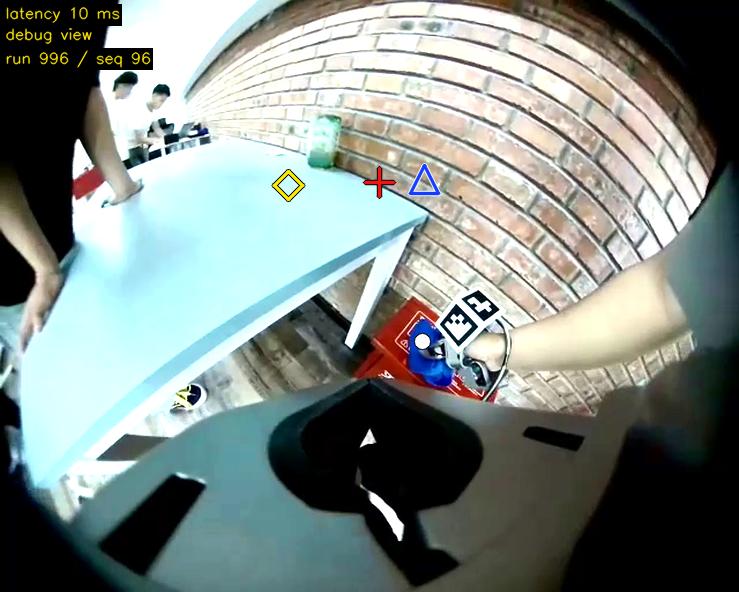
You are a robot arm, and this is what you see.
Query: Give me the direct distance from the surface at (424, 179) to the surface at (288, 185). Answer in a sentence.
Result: The distance is about 12.1 inches.
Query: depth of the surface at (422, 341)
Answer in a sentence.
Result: It's 15.0 inches away.
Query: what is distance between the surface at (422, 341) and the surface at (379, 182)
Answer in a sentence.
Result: It comes to 16.9 inches.
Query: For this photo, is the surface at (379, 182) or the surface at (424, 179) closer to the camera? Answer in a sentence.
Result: The surface at (424, 179) is nearer.
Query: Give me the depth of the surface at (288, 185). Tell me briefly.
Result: About 12.0 inches.
